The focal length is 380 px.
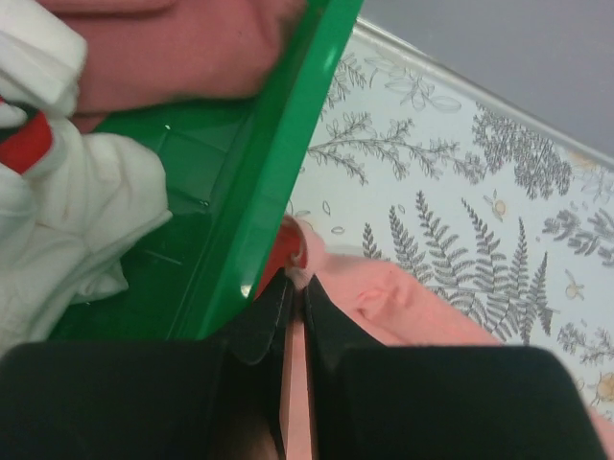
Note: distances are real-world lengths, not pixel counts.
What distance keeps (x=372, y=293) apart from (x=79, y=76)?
0.454 feet

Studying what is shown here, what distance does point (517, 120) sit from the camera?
0.760 feet

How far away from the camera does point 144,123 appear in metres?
0.158

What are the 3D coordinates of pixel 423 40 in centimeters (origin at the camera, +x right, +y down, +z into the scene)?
(7.0, -10.9, 21.1)

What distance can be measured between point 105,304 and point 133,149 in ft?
0.204

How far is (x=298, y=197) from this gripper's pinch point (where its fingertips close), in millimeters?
48

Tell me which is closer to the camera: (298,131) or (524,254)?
(298,131)

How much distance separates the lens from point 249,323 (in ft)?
0.296

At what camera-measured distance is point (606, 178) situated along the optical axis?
9.88 inches

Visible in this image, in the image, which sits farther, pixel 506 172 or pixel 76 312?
pixel 506 172

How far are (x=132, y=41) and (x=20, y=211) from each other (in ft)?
0.223

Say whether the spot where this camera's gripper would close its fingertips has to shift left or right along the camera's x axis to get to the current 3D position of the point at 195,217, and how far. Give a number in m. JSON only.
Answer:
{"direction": "left", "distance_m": 0.044}

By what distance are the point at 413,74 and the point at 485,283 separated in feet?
0.409

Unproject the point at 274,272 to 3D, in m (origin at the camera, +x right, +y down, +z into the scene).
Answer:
(-0.009, 0.015, 0.140)

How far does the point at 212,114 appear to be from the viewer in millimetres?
168

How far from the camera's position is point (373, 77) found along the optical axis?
0.201 m

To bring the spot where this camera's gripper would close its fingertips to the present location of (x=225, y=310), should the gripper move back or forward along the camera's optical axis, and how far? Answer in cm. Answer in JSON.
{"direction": "back", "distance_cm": 4.4}

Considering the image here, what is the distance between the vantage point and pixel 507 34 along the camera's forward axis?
19.7 cm

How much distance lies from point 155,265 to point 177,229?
17 millimetres

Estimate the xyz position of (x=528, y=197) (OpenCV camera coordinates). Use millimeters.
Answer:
(140, -22, 227)

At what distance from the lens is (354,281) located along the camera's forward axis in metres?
0.161

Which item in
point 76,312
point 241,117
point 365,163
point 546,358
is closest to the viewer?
point 546,358

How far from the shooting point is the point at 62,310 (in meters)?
0.130

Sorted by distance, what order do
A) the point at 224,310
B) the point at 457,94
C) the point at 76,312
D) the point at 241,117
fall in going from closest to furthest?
the point at 224,310 < the point at 76,312 < the point at 241,117 < the point at 457,94

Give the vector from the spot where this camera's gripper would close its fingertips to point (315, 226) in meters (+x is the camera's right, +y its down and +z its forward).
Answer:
(0.009, -0.021, 0.033)

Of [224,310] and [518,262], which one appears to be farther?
[518,262]

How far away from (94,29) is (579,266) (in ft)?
0.933
